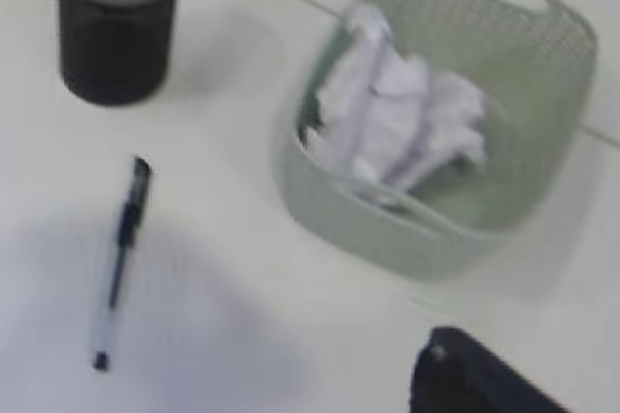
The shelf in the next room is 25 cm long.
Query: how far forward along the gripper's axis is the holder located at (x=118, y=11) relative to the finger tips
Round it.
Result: About 41 centimeters along the axis.
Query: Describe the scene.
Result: A slightly blurry view looks down on a white surface with a pen lying on the left and a dark cylindrical object near the top left. A pale green basket holding something white and crumpled stands toward the upper right. A dark shape, probably part of the gripper, pokes in at the bottom.
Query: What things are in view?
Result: There is a pen, a green basket with a crumpled white cloth or paper in it, a dark cylindrical object, and a dark shape at the bottom edge that is probably part of the gripper.
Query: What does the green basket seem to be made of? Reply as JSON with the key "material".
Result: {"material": "plastic"}
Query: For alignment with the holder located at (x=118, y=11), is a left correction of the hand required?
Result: yes
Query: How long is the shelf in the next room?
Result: The shelf in the next room is 25 cm long.
